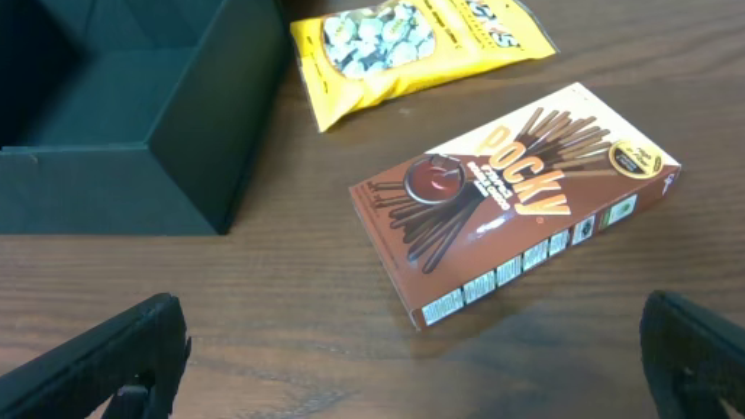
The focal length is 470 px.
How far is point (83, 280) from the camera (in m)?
0.259
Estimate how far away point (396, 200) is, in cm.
23.8
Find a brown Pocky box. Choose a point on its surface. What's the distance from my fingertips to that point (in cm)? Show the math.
Where the fingertips would meet: pixel (404, 328), depth ≈ 9.5 cm
Brown Pocky box: pixel (486, 206), depth ≈ 22.6 cm
Ahead = object depth - fingertip depth = 22.6 - 9.5 = 13.1 cm
Right of the fingertips ≈ 3.9 cm
Down from the fingertips ≈ -1.0 cm
Straight-line distance = sqrt(ahead^2 + right^2 + down^2) = sqrt(13.1^2 + 3.9^2 + (-1.0)^2) = 13.7 cm
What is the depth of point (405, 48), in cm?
31.9
